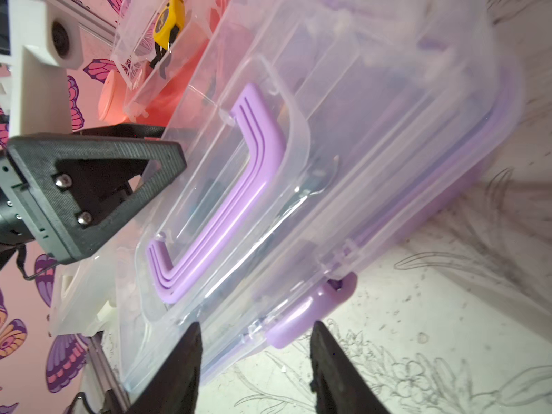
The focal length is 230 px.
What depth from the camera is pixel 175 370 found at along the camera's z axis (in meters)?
0.067

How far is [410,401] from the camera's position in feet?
0.520

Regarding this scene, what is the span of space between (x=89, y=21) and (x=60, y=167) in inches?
27.34

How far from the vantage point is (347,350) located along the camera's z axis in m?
0.187

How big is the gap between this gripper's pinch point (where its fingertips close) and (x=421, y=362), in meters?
0.126

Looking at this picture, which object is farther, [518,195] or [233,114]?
[518,195]

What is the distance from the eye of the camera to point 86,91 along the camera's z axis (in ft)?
1.840

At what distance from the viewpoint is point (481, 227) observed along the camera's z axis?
6.00 inches

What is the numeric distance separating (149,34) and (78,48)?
257 millimetres

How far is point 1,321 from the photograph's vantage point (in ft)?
1.511

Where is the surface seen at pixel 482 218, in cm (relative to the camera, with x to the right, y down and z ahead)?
(12.4, 0.6, 15.3)

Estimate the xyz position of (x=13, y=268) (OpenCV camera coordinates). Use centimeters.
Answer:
(-59.3, 13.1, 47.2)

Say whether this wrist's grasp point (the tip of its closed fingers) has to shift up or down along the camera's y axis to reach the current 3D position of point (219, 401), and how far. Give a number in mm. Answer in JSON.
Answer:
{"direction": "down", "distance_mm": 156}

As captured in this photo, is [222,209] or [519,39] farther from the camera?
[519,39]

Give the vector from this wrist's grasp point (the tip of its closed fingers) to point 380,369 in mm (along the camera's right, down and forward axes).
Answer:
(81, 57, 76)

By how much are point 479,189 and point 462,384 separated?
0.108m

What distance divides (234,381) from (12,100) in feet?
0.958

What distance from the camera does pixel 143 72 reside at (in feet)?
1.187

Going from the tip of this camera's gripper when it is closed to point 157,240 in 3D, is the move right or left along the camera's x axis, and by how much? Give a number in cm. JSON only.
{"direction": "left", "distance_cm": 7.4}

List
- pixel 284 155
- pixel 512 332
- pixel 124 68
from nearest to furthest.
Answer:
pixel 284 155 → pixel 512 332 → pixel 124 68

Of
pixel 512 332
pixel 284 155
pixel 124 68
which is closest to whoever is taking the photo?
pixel 284 155

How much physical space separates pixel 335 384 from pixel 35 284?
73.8 centimetres

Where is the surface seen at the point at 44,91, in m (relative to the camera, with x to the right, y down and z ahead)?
(-0.159, -0.074, 0.144)

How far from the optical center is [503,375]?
0.450ft

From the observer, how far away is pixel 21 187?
0.375 feet

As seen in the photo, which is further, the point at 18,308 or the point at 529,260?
the point at 18,308

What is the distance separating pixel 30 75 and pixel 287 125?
17.2 cm
